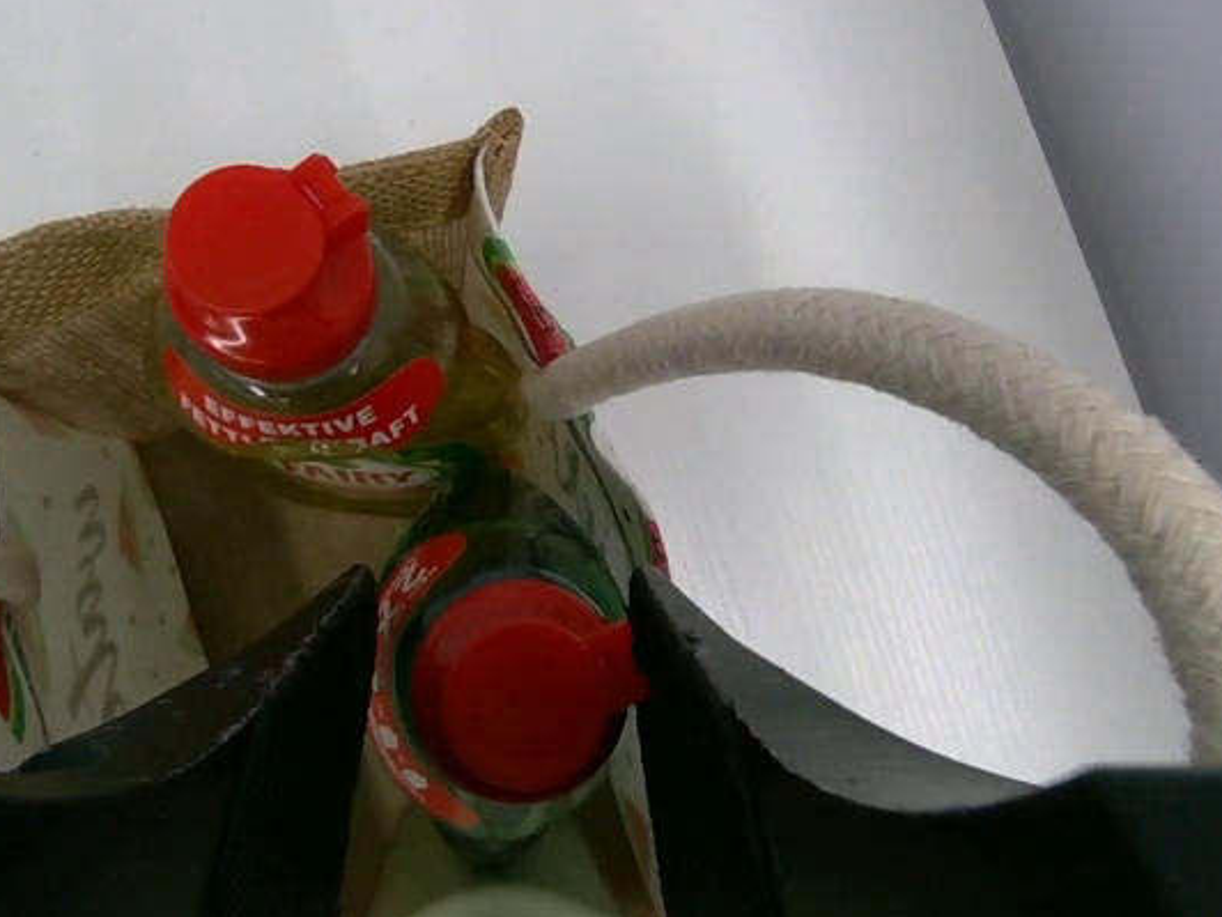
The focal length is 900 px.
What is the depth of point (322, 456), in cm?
17.5
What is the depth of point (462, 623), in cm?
12.1
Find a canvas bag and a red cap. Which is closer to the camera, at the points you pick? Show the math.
Canvas bag: at (40, 322), depth ≈ 18.1 cm
Red cap: at (269, 253), depth ≈ 11.6 cm
Comparison: 11.6 < 18.1
Answer: red cap
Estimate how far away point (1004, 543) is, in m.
0.33
